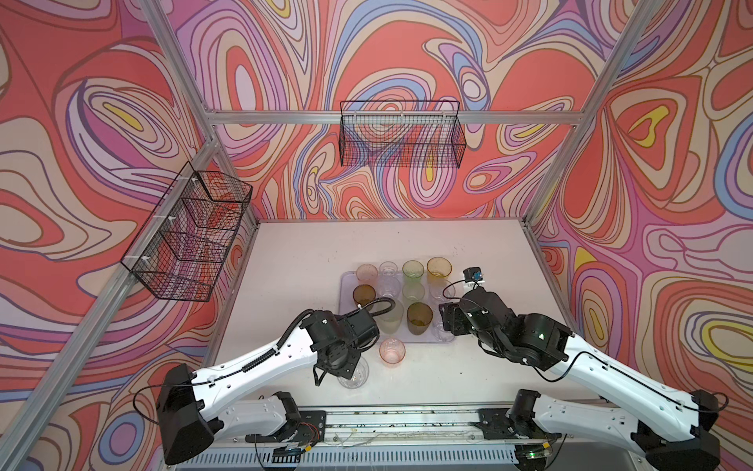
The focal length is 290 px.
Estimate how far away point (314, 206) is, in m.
1.214
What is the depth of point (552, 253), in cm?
112.4
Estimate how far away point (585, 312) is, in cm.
94.6
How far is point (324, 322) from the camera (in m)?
0.523
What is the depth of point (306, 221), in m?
1.262
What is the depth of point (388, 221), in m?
1.265
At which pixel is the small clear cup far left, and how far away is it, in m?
(388, 270), 1.046 m
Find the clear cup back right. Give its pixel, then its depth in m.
(437, 285), 0.992 m
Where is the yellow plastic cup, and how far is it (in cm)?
(439, 269), 102.4 cm
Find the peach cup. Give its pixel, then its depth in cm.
(367, 273), 99.2 cm
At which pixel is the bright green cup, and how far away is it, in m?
(413, 270), 1.031 m
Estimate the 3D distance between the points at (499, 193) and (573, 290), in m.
0.450
